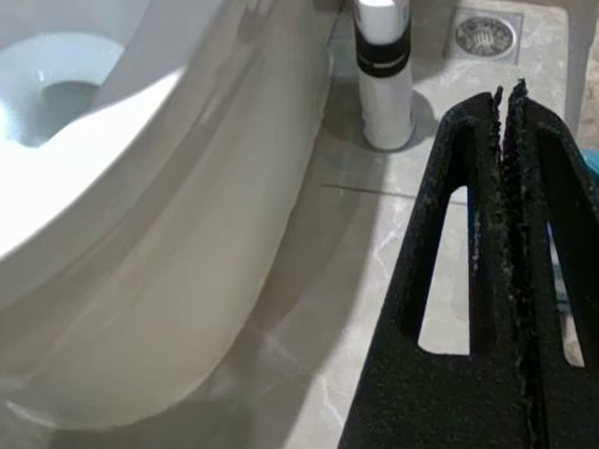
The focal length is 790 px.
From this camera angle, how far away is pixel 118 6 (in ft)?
2.151

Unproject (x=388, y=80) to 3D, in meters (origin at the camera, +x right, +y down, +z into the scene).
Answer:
(0.093, -0.149, 0.807)

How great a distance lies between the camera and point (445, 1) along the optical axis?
3.410 ft

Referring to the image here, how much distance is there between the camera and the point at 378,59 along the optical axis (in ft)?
2.587

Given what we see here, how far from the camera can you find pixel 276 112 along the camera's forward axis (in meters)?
0.736

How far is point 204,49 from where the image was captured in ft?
1.596

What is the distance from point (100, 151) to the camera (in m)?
0.441

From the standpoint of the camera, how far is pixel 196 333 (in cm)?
70.6

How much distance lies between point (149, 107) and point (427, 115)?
524 millimetres

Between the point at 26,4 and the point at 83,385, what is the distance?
313mm

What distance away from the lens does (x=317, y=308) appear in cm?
79.1

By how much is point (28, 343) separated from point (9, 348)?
0.013 m

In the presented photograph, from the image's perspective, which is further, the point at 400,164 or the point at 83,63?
the point at 400,164

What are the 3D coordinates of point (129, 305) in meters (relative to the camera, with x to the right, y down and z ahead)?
(-0.117, 0.056, 0.592)

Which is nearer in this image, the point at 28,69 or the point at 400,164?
the point at 28,69

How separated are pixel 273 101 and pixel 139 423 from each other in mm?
315

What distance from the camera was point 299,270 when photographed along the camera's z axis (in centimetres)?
81.8

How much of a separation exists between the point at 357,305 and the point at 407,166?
180 millimetres

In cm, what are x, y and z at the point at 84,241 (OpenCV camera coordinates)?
(-11.3, 0.8, 45.0)

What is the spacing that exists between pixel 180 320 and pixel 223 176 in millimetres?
121
